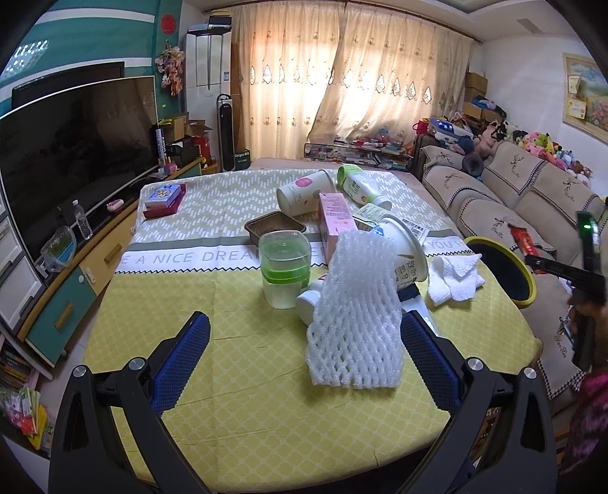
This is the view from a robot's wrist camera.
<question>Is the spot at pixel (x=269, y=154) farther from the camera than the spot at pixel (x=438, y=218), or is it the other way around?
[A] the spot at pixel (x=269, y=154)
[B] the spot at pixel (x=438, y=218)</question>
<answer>[A] the spot at pixel (x=269, y=154)</answer>
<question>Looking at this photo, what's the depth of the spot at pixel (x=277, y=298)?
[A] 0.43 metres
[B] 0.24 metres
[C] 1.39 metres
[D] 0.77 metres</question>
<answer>[B] 0.24 metres</answer>
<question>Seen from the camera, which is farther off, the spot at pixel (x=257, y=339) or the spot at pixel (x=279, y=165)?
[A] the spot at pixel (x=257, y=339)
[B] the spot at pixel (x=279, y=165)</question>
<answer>[B] the spot at pixel (x=279, y=165)</answer>
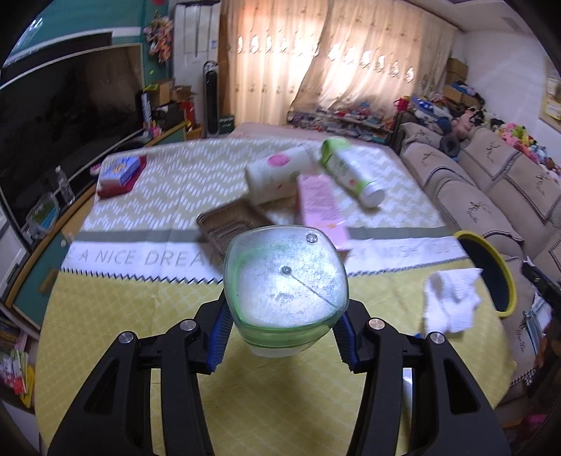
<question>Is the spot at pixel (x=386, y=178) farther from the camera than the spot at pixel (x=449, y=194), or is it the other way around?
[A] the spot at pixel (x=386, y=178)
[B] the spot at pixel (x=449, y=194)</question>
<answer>[B] the spot at pixel (x=449, y=194)</answer>
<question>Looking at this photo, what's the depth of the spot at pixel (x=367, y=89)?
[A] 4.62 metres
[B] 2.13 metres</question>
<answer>[B] 2.13 metres</answer>
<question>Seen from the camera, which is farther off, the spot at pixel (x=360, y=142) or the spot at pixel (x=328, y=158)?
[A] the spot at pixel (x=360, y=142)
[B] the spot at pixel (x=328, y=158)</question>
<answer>[A] the spot at pixel (x=360, y=142)</answer>
